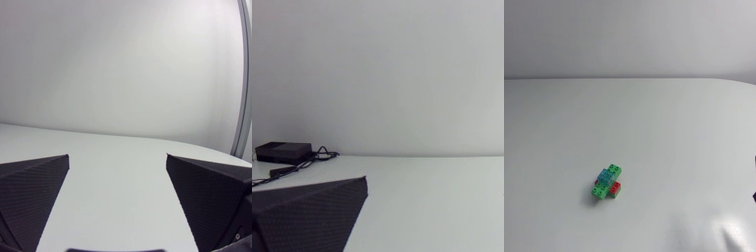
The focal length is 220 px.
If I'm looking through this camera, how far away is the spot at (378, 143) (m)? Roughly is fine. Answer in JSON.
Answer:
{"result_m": 0.83}
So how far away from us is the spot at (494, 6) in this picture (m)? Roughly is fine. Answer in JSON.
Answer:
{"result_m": 0.62}
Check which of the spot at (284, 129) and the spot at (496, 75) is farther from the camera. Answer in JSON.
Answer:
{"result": "spot at (284, 129)"}
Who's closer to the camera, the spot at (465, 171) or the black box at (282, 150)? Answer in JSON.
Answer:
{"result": "spot at (465, 171)"}
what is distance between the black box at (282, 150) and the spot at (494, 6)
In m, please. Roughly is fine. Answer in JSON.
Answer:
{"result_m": 0.93}
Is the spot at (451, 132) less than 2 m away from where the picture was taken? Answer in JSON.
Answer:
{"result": true}
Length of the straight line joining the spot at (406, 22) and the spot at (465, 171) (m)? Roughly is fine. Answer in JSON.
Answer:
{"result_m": 0.54}
